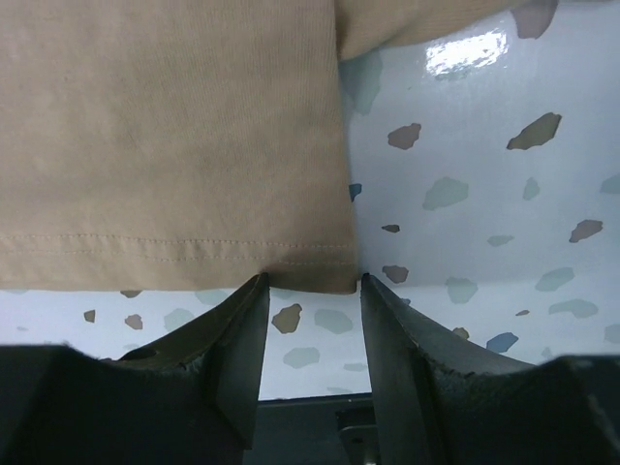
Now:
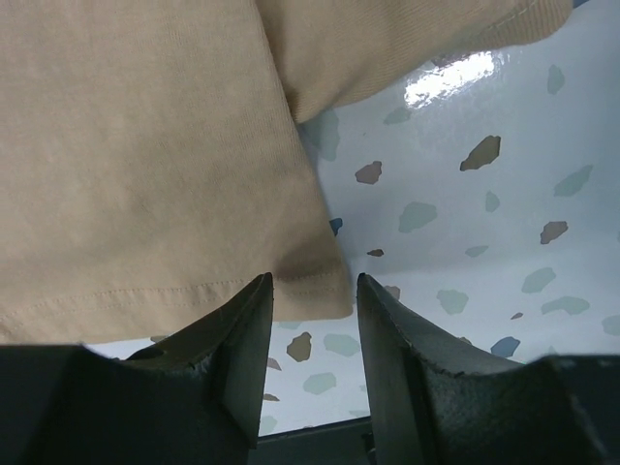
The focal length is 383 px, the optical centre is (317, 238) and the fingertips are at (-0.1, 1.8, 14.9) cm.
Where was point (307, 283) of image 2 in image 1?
[311, 253]
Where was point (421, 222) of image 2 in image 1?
[449, 201]
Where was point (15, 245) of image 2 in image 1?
out of view
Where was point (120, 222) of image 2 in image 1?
[100, 153]
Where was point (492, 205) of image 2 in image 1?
[530, 193]
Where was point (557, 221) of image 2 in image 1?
[593, 220]
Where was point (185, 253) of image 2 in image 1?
[175, 202]
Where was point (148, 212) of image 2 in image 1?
[137, 147]
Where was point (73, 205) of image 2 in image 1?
[41, 123]
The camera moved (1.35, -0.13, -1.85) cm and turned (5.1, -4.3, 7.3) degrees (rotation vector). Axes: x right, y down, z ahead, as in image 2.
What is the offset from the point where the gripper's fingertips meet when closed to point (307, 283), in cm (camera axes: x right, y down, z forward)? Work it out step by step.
Match in image 1: (311, 253)
Lens distortion: small
Without the rotation = (311, 253) rotated by (-5.1, 4.3, -7.3) degrees = (344, 286)
Shift in x = 344 − 307 = 37 px
Pixels from centre = 344 − 317 = 27 px
Depth = (focal length × move right − pixels from centre × move ahead) ÷ shift = (383 × 1.35 − 27 × (-1.85)) ÷ 37 = (517.05 − (-49.95)) ÷ 37 = 567 ÷ 37 = 15.3 cm
Right of the camera = (x − centre x) × depth ÷ focal length = (307 − 317) × 15.3 ÷ 383 = -0.4 cm
Down from the camera = (y − centre y) × depth ÷ focal length = (283 − 238) × 15.3 ÷ 383 = 1.8 cm
Offset = (right, down, depth) − fingertips = (-0.4, 1.8, 15.3) − (-0.1, 1.8, 14.9) = (-0.3, 0.0, 0.4) cm
Between the fingers? yes
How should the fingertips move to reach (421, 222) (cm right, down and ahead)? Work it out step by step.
Match in image 1: (449, 201)
Lens distortion: small
Without the rotation = (449, 201) rotated by (-5.1, 4.3, -7.3) degrees = (477, 216)
Shift in x = 477 − 421 = 56 px
Pixels from centre = 477 − 317 = 160 px
Depth = (focal length × move right − pixels from centre × move ahead) ÷ shift = (383 × 1.35 − 160 × (-1.85)) ÷ 56 = (517.05 − (-296)) ÷ 56 = 813.05 ÷ 56 = 14.5 cm
Right of the camera = (x − centre x) × depth ÷ focal length = (421 − 317) × 14.5 ÷ 383 = 3.9 cm
Down from the camera = (y − centre y) × depth ÷ focal length = (222 − 238) × 14.5 ÷ 383 = -0.6 cm
Offset = (right, down, depth) − fingertips = (3.9, -0.6, 14.5) − (-0.1, 1.8, 14.9) = (4.0, -2.4, -0.4) cm
Between the fingers? no
